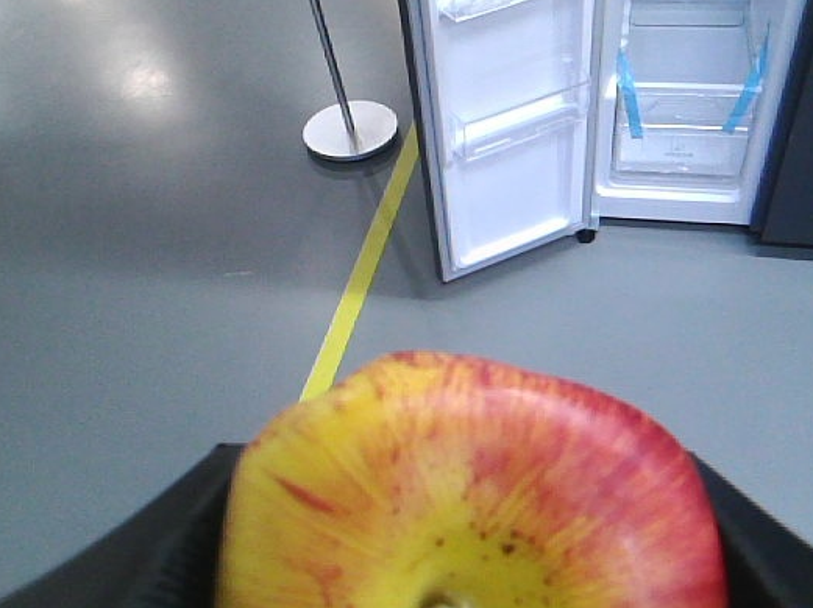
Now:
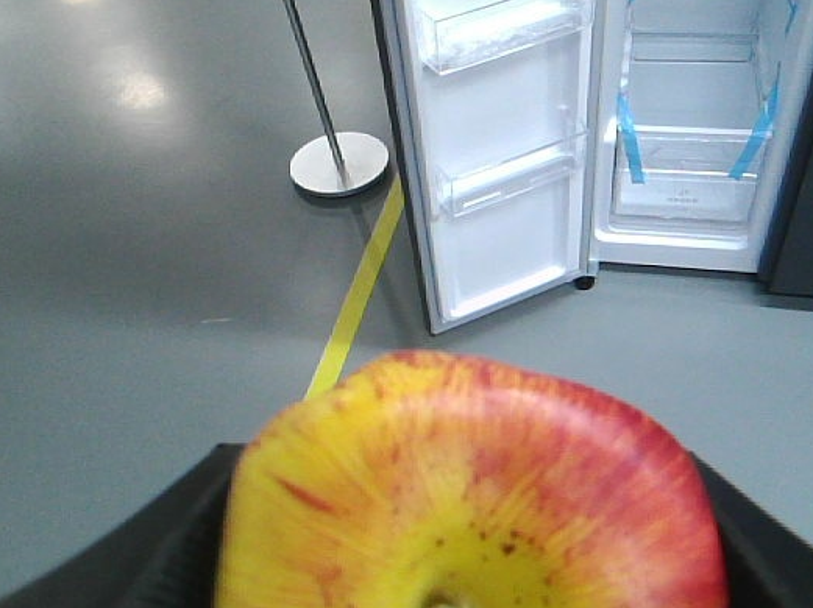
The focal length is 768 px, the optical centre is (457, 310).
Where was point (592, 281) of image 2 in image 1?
[593, 234]
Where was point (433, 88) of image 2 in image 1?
[448, 37]
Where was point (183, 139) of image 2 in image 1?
[198, 109]
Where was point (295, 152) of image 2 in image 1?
[308, 119]
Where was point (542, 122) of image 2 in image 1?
[548, 72]
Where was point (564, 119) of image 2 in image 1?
[568, 70]
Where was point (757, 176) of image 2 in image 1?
[749, 130]
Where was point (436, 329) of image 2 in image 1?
[447, 277]
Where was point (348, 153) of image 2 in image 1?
[359, 120]
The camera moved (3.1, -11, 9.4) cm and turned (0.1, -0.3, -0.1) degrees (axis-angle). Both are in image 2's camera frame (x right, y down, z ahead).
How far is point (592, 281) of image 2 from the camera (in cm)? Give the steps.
In image 1: (593, 234)
Lens distortion: small
With the camera's turn undone = (593, 234) rotated by (-0.1, 0.3, 0.1) degrees = (597, 236)
Shift in y = 236 − 281 = -45 px
Pixels from centre = 236 − 310 = -74 px
Depth = (focal length × move down − pixels from centre × move ahead) / shift = (768 × (-11) − (-74) × 9.4) / (-45) = (-8448 − (-695.6)) / (-45) = -7752.4 / (-45) = 172.3 cm
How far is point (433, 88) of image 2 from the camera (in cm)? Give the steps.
In image 1: (448, 37)
Lens distortion: small
With the camera's turn undone = (448, 37) rotated by (-0.1, 0.3, 0.1) degrees = (453, 39)
Shift in y = 39 − 88 = -49 px
Pixels from centre = 39 − 310 = -271 px
Depth = (focal length × move down − pixels from centre × move ahead) / shift = (768 × (-11) − (-271) × 9.4) / (-49) = (-8448 − (-2547.4)) / (-49) = -5900.6 / (-49) = 120.4 cm
